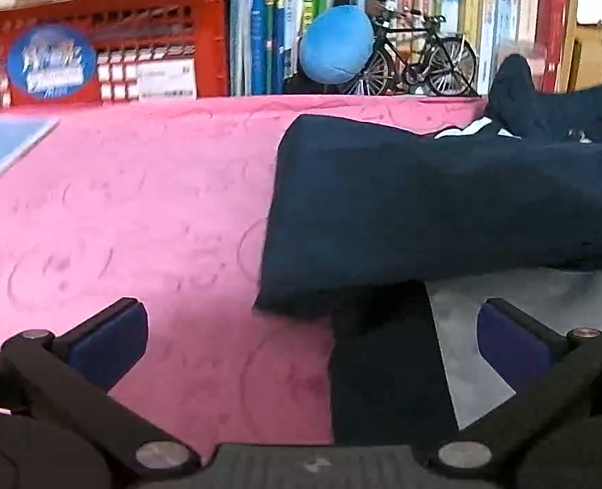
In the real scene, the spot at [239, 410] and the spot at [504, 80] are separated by 35.2 cm, point to point.
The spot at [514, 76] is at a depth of 40.0 cm.
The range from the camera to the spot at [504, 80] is 40.7 cm.
